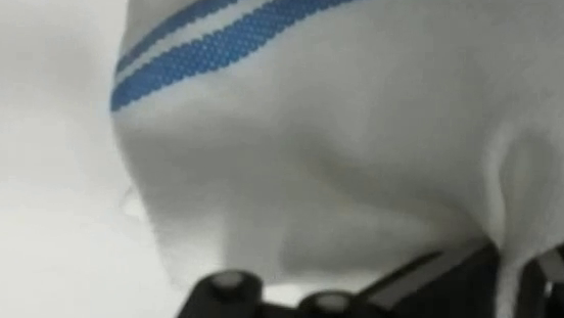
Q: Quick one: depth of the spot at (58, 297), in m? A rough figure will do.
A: 0.55
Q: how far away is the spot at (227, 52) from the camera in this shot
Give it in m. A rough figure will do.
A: 0.17
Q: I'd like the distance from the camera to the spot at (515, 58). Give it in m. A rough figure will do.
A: 0.16
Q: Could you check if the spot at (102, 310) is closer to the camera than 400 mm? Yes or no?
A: No
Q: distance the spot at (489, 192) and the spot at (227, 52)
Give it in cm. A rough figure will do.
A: 7
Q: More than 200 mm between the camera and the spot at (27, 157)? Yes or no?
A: Yes
